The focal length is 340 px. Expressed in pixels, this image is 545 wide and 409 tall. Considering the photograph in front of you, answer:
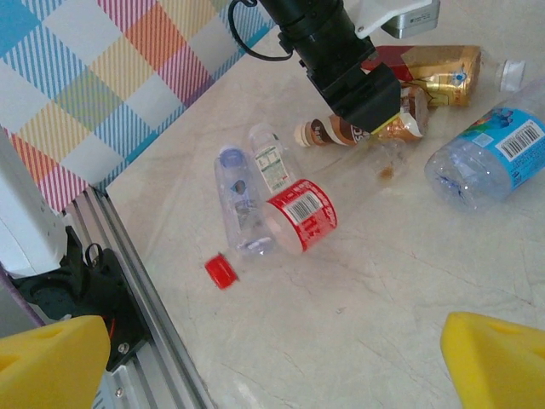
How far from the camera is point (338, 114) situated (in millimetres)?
325

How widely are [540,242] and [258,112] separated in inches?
16.71

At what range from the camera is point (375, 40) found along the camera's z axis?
1.736 ft

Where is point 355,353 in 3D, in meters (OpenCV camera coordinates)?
(0.082, 0.139, 0.314)

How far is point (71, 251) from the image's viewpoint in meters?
0.398

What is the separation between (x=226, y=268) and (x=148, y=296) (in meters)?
0.135

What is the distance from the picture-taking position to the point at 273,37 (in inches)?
26.67

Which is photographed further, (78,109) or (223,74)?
(223,74)

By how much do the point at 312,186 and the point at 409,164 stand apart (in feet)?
0.486

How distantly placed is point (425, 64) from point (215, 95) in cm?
40.6

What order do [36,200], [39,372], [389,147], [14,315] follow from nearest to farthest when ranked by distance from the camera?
[39,372] < [36,200] < [389,147] < [14,315]

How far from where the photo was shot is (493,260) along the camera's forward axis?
30.1cm

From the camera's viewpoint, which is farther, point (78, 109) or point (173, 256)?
point (78, 109)

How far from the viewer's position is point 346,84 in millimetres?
310

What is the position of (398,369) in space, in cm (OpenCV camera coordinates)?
(11.4, 14.4, 29.1)

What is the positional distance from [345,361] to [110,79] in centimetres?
61.7

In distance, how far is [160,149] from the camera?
2.128ft

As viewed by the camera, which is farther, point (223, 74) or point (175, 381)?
point (223, 74)

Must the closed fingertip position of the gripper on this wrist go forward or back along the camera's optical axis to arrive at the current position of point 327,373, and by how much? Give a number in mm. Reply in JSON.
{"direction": "forward", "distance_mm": 223}

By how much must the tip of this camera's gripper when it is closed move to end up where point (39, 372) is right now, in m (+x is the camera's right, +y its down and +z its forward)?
(-0.048, -0.001, -0.026)

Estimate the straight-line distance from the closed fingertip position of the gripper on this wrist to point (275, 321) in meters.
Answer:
0.288

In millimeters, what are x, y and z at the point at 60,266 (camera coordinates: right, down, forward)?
(-233, 68, 371)

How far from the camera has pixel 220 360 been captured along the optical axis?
1.213ft

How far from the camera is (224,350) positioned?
0.374 metres

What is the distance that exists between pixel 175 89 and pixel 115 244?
35.0 cm

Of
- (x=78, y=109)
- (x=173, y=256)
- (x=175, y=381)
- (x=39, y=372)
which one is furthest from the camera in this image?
(x=78, y=109)

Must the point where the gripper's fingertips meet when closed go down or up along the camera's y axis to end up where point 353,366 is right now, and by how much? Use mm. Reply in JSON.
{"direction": "down", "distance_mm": 114}
